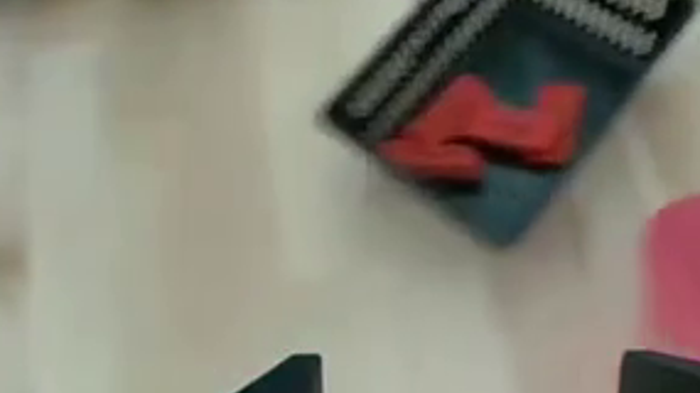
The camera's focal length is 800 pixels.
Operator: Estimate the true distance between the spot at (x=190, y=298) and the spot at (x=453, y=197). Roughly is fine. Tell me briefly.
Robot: ~14 centimetres
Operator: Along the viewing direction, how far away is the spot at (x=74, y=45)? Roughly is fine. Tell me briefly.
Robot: The spot at (x=74, y=45) sits about 50 centimetres away.
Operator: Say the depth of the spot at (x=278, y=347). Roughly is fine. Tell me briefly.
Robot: The depth is 39 centimetres.
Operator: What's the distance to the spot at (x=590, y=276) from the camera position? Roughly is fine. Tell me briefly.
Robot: The camera is 37 centimetres from the spot at (x=590, y=276).
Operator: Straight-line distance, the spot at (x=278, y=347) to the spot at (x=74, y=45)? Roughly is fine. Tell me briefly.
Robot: About 24 centimetres apart.
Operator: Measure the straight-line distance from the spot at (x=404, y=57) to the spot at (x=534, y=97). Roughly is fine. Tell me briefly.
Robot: Roughly 7 centimetres.
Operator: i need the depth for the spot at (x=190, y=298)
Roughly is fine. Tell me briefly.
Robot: Maybe 41 centimetres.
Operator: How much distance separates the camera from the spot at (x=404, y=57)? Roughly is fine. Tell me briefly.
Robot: Estimated at 39 centimetres.
